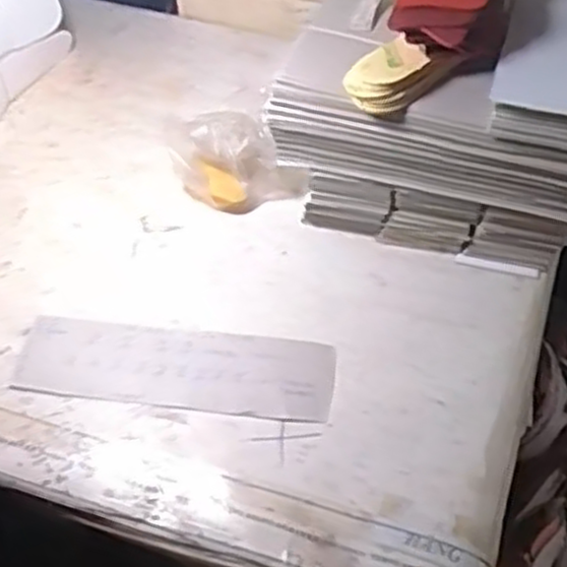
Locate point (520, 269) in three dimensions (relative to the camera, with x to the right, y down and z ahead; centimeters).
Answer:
(26.3, -1.5, 86.8)

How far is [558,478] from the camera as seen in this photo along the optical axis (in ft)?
3.692

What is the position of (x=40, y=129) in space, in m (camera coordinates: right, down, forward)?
(-0.328, -0.207, 1.067)

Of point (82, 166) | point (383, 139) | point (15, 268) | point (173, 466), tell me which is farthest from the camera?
point (82, 166)

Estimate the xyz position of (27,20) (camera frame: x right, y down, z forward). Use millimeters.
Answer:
(-348, -357, 1081)

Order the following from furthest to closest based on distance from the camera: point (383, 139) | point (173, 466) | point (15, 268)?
point (15, 268) → point (383, 139) → point (173, 466)

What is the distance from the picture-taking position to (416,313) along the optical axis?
84.5 centimetres

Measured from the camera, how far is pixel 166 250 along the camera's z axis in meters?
0.922

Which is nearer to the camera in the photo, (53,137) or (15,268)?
(15,268)

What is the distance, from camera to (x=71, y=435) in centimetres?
77.0

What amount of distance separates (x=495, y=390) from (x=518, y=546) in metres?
0.434

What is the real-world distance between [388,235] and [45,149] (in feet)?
1.540

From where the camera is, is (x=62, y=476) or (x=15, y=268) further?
(x=15, y=268)

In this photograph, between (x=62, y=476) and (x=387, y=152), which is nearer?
(x=62, y=476)

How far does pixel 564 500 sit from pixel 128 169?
2.486 feet

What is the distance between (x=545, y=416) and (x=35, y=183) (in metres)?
0.771

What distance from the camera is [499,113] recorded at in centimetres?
75.1

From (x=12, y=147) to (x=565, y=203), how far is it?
2.302 feet

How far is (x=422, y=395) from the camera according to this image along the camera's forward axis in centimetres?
77.0

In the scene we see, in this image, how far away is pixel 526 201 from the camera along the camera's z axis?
807 mm

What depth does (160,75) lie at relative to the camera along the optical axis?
45.21 inches

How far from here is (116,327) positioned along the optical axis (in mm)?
846

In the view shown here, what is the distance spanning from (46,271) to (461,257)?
0.476 metres
